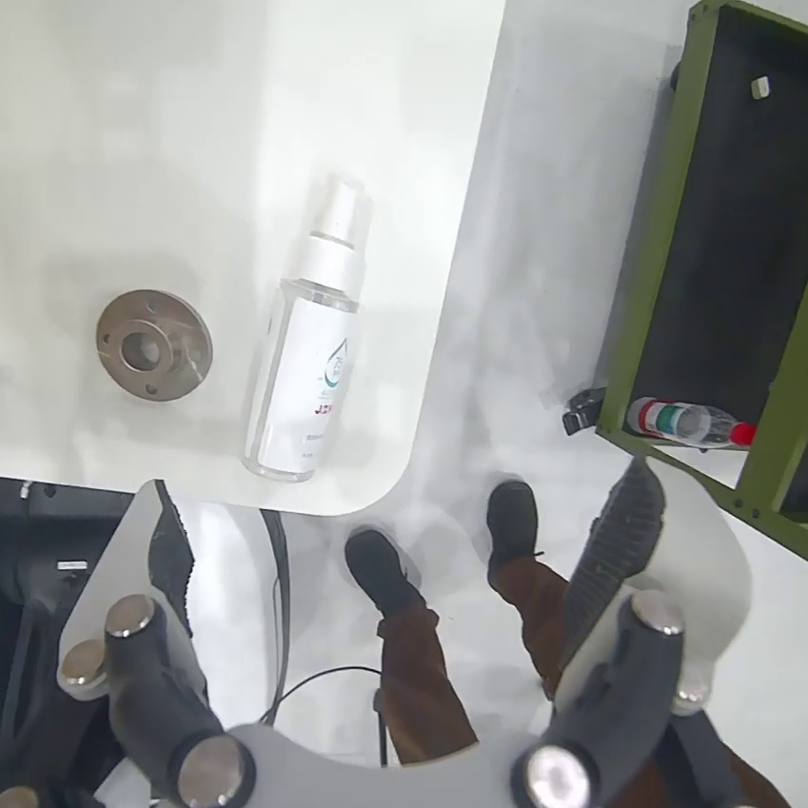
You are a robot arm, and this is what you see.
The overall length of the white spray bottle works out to 0.15 meters.
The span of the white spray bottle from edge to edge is 0.04 meters.
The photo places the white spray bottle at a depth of 0.21 meters.
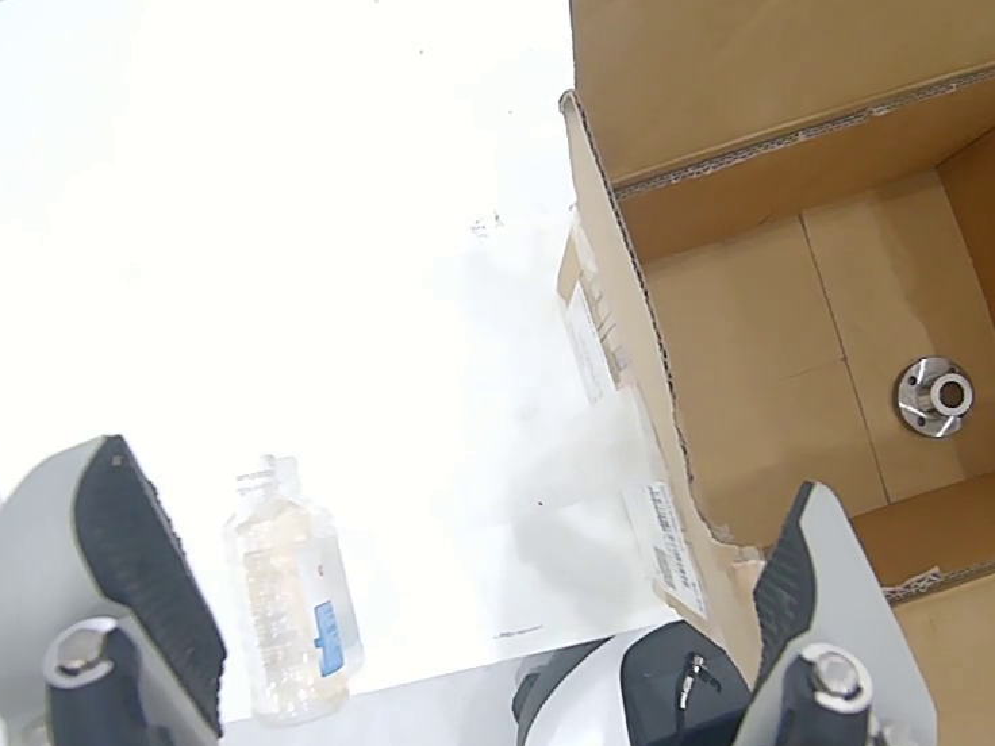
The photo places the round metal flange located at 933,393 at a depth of 0.44 meters.
